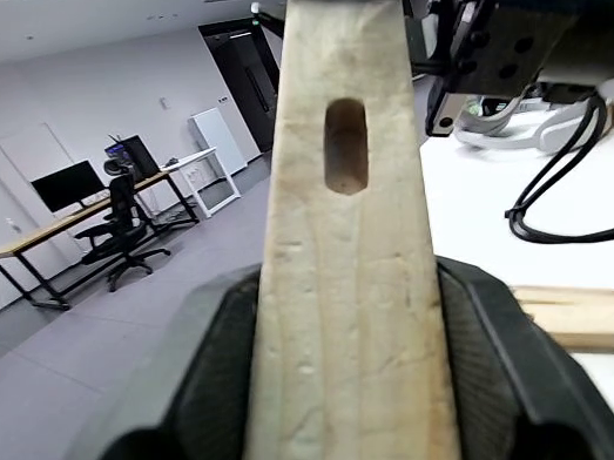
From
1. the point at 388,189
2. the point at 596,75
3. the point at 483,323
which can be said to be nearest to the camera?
the point at 483,323

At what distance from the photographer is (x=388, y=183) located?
0.284 ft

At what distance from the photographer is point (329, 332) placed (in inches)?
2.84

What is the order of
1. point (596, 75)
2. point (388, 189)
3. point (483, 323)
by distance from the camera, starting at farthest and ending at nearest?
point (596, 75) → point (388, 189) → point (483, 323)

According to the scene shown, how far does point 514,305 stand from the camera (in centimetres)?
6.2

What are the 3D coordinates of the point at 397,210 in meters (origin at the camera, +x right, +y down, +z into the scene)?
(0.021, -0.005, 0.083)

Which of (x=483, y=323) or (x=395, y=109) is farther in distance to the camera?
(x=395, y=109)

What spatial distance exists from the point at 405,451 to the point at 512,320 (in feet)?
0.101

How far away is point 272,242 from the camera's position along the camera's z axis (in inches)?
3.26

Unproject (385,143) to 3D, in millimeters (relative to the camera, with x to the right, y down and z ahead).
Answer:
(20, -22, 92)

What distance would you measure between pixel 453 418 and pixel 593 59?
0.570ft

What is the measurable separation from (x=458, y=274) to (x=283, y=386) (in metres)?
0.043

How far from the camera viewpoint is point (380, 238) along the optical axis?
81 millimetres

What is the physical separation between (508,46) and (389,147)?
90 mm

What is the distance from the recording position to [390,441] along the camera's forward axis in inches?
2.49

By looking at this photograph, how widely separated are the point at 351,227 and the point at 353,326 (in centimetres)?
2.3

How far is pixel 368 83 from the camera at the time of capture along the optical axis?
0.100 metres

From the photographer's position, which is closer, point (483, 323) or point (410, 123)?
point (483, 323)

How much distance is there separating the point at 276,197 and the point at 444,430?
0.061 meters

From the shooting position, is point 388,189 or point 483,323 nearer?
point 483,323

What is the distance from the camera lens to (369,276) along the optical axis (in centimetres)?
7.7

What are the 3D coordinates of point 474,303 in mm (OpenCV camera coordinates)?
(31, 14, 63)

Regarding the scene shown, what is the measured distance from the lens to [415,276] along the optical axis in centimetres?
7.6
